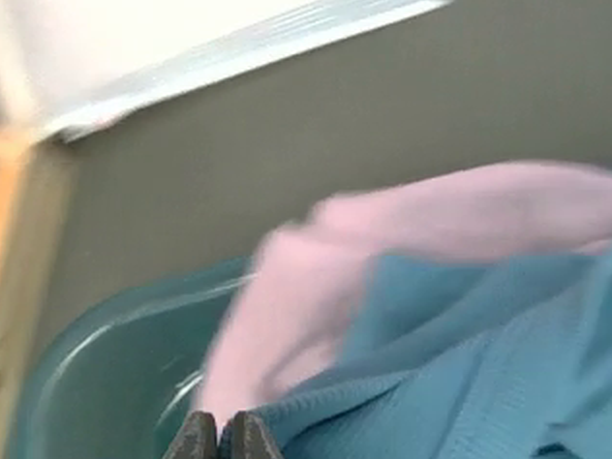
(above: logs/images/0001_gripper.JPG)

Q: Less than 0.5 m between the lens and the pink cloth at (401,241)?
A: Yes.
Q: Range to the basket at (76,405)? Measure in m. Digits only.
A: 0.326
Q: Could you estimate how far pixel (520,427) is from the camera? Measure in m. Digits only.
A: 0.213
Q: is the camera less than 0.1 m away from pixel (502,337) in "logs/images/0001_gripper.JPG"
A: No.
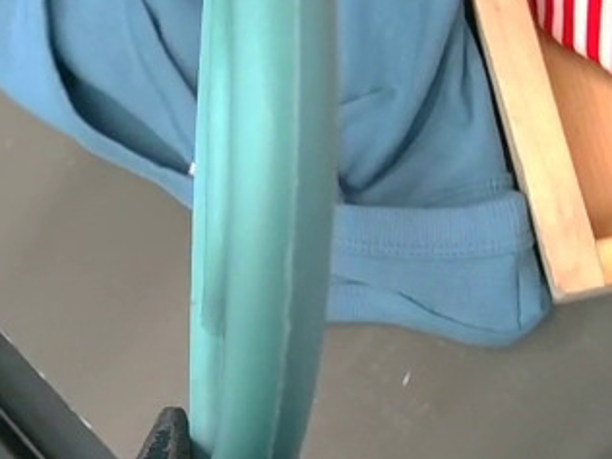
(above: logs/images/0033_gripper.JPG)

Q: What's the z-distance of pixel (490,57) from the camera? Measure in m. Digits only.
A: 0.283
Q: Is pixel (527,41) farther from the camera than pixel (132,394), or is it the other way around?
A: pixel (132,394)
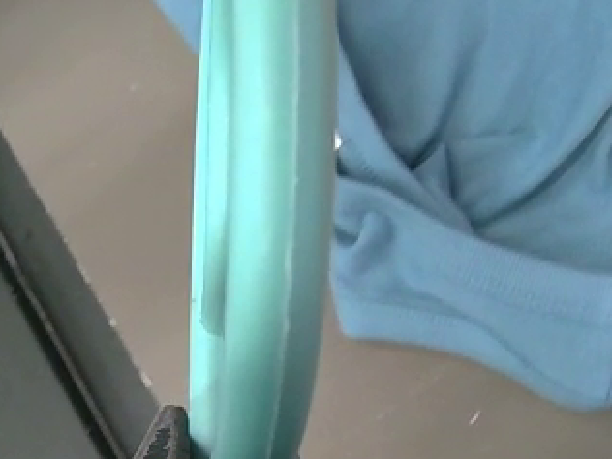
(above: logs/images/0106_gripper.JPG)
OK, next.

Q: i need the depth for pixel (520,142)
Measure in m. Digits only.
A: 0.329
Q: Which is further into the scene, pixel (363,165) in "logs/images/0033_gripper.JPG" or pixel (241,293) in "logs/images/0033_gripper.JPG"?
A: pixel (363,165) in "logs/images/0033_gripper.JPG"
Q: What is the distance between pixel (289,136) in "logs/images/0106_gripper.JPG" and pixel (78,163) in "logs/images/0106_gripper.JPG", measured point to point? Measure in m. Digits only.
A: 0.361
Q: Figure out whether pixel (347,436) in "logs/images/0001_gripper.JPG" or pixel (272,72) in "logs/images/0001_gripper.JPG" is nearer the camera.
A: pixel (347,436) in "logs/images/0001_gripper.JPG"
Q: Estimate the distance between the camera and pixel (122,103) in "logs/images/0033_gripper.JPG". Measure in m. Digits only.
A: 0.358
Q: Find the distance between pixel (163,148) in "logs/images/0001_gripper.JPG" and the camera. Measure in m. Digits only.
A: 0.428
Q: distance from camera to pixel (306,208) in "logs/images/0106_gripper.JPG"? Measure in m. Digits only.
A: 0.067
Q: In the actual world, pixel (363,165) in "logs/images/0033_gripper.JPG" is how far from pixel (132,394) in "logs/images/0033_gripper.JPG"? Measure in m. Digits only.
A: 0.153
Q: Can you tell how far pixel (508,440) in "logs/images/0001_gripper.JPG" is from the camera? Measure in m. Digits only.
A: 0.212
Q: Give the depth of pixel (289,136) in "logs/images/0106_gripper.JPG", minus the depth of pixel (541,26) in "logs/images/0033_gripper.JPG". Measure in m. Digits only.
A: -0.249
